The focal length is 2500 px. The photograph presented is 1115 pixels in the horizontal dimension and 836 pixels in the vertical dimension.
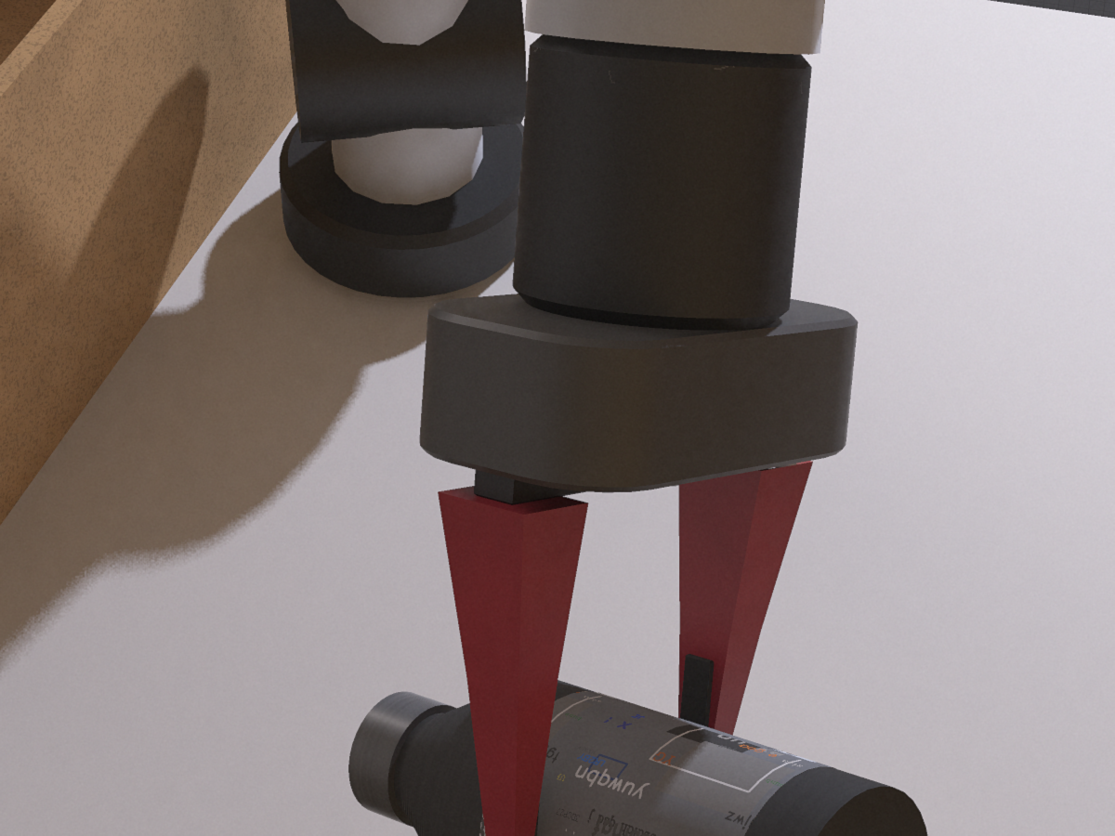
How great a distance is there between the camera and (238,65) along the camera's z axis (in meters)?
1.028

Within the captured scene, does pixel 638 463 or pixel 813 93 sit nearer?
pixel 638 463

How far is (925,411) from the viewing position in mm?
986

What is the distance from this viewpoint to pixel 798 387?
534 mm

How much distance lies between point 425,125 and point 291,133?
0.088 m

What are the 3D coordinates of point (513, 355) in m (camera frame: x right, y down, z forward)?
(-0.009, -0.013, 0.498)

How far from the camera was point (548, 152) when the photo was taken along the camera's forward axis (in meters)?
0.514

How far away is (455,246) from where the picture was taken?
1.005 m

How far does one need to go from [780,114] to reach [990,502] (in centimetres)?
46.9

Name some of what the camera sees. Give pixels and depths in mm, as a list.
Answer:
- bottle [615,777]: 531 mm

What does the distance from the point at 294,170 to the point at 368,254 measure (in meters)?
0.052

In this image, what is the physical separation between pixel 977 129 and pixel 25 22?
1.419 ft

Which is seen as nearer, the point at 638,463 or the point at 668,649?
the point at 638,463

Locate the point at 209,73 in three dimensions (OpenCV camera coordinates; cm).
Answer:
(-14.0, -13.8, 100.4)

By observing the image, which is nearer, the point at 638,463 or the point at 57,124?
the point at 638,463

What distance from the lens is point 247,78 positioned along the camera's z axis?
1.041m

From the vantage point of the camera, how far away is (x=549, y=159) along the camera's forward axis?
1.686 feet

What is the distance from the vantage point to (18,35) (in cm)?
113.2
